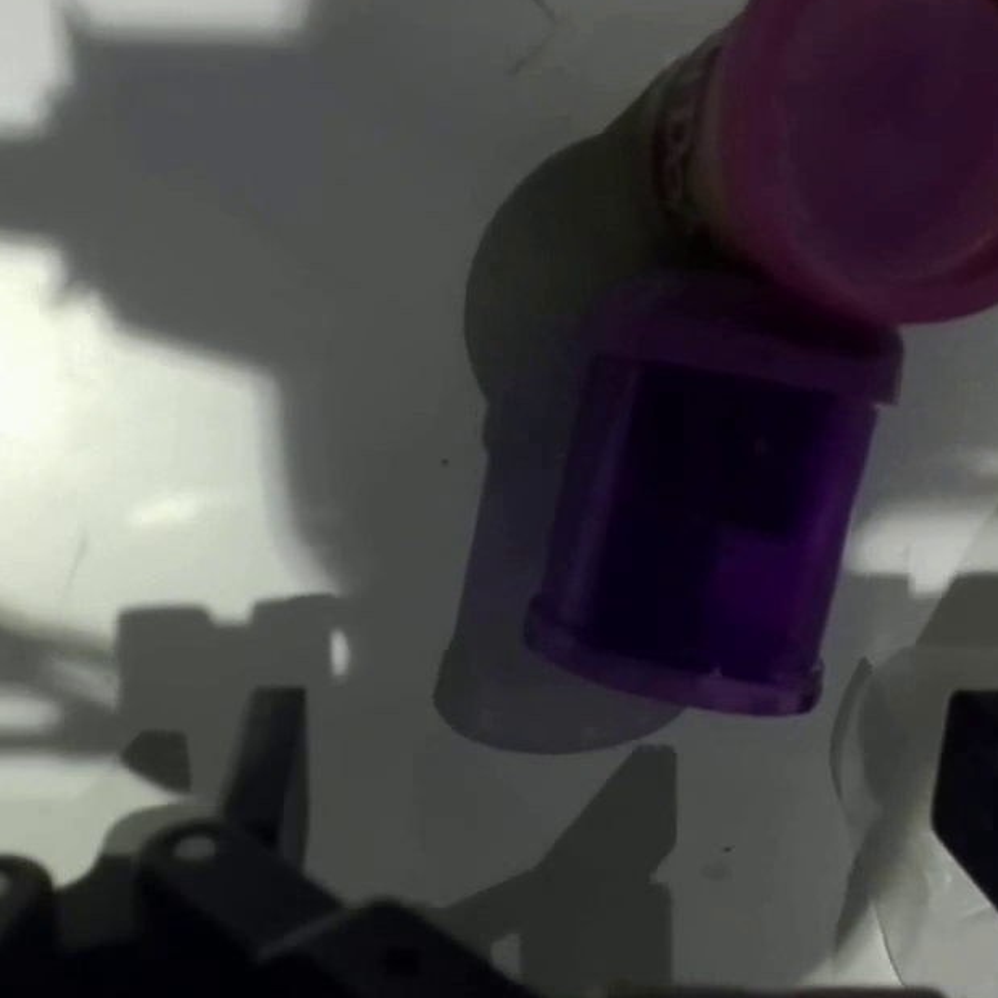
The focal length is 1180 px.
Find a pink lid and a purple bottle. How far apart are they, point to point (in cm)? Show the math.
Pink lid: at (911, 121), depth ≈ 14.3 cm
Purple bottle: at (740, 387), depth ≈ 16.1 cm
Offset across the image ≈ 3.4 cm
Depth offset = 16.1 − 14.3 = 1.8 cm
Straight-line distance = √(offset across the image² + depth offset²) = √(3.4² + 1.8²) = 3.8 cm
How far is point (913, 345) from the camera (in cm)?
20.9
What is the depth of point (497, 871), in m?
0.217
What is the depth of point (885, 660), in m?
0.221
